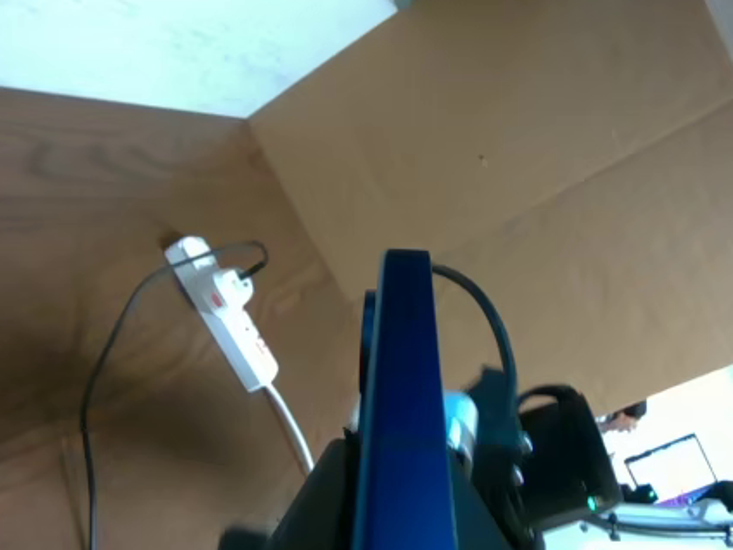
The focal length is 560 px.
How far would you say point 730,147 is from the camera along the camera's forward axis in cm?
84.8

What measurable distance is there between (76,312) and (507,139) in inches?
27.92

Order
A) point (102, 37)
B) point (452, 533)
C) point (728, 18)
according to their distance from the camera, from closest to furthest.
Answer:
1. point (452, 533)
2. point (102, 37)
3. point (728, 18)

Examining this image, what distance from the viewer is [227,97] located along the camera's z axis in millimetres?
961

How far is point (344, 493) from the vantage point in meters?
0.075

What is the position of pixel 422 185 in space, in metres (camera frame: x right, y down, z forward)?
(0.103, -0.162, 1.017)

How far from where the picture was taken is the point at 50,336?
50.6 cm

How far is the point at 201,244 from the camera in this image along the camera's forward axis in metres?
0.725

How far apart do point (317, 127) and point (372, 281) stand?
0.308m

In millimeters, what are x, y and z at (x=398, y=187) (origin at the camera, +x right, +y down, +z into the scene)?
(60, -160, 1031)

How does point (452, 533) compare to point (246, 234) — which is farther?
point (246, 234)

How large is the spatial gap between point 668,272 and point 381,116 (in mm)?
565

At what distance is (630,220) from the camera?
924mm

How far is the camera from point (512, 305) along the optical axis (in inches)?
40.32

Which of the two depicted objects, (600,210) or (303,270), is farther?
(303,270)

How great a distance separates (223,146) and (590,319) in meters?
0.711

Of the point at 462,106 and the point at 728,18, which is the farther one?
the point at 728,18

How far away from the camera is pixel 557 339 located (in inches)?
39.98

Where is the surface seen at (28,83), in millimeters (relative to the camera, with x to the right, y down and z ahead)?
(-365, -207, 621)

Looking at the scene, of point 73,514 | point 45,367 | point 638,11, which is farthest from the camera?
point 638,11

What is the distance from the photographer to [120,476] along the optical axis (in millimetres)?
497

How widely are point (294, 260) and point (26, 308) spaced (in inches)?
21.27

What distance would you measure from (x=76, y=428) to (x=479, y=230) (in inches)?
28.31
